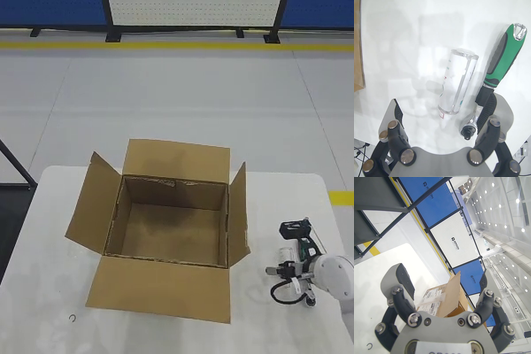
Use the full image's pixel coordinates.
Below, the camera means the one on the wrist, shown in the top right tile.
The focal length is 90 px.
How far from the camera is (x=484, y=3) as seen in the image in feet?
0.383

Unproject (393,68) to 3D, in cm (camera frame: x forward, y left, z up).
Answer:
(17.7, 9.5, 3.8)

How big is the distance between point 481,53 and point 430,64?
8.7 cm

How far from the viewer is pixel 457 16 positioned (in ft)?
0.423

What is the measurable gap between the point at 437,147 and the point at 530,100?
23.2 cm

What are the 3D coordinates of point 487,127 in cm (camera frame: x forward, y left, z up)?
(7.0, -3.5, -3.2)

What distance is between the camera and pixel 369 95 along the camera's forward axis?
0.690 feet

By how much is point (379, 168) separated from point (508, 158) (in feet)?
0.322

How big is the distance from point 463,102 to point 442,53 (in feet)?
0.323

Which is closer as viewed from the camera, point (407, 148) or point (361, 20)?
point (407, 148)

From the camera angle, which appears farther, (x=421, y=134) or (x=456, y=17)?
(x=421, y=134)

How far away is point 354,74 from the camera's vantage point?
168 mm

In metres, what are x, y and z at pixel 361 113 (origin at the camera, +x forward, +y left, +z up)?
(0.237, 0.212, -0.065)

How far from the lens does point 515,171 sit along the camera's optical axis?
0.056 meters

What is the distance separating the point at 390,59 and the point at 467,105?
0.170m

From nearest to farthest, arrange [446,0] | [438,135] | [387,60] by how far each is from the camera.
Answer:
[446,0]
[387,60]
[438,135]

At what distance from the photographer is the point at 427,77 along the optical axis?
6.77 inches

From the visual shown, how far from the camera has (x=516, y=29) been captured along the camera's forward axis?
0.337 ft

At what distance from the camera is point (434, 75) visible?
169 millimetres

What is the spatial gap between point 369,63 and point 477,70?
20.6cm

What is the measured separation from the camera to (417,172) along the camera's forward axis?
49 mm

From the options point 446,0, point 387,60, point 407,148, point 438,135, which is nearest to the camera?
point 407,148

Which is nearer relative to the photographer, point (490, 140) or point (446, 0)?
point (490, 140)
